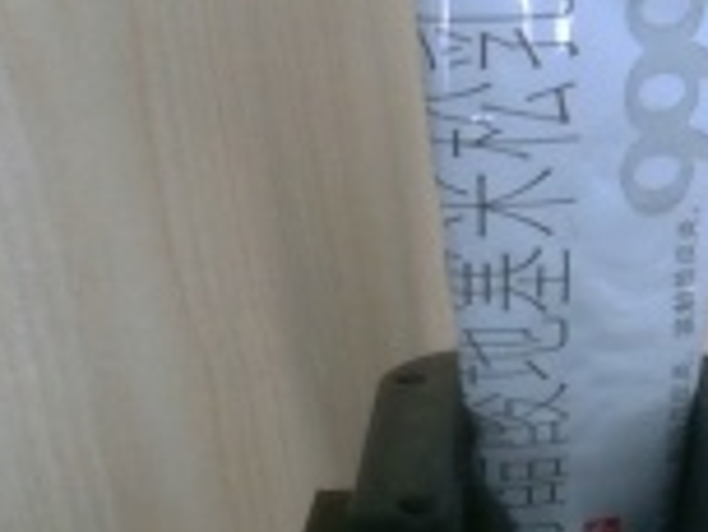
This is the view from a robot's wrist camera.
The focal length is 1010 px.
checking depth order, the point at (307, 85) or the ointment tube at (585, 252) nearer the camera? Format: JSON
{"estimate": "ointment tube at (585, 252)"}
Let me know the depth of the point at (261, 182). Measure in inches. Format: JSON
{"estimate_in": 7}
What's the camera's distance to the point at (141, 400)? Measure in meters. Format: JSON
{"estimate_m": 0.20}
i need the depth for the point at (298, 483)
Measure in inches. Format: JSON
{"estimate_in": 8}
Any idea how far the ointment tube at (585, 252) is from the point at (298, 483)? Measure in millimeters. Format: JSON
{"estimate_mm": 134}
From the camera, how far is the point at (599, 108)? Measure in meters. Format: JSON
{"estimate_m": 0.07}
